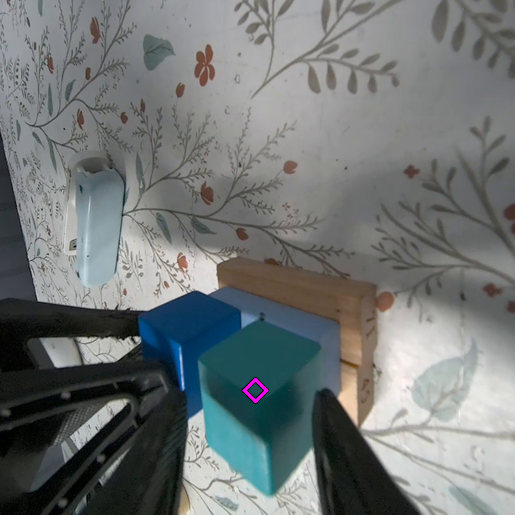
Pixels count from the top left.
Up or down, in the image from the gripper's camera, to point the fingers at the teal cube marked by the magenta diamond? That's a move up.
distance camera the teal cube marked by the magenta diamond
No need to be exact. Close to 3 inches.
